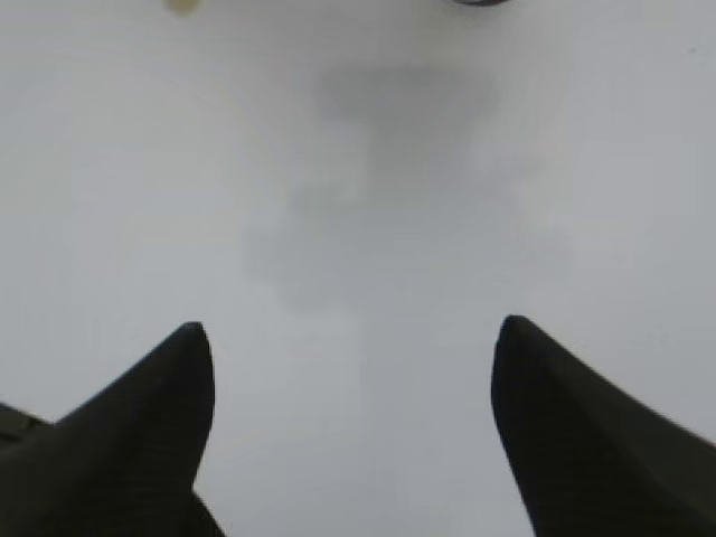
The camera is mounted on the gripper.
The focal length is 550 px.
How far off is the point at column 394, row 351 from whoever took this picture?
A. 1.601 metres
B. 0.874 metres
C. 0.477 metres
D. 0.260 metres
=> D
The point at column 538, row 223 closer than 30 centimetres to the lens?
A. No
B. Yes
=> B
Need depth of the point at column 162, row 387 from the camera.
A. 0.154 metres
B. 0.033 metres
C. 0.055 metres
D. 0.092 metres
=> D
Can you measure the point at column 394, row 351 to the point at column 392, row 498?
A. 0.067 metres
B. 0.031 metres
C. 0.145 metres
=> A
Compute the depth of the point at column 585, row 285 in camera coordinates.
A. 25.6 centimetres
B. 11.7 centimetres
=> A
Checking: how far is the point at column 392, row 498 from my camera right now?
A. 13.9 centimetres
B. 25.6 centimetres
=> B
